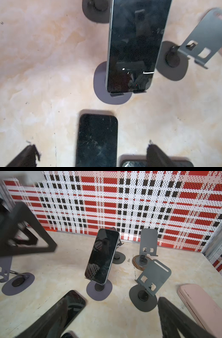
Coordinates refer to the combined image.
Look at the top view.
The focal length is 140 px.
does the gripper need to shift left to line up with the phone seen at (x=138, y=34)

No.

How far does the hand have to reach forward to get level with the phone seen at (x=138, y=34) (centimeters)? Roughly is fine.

12cm.

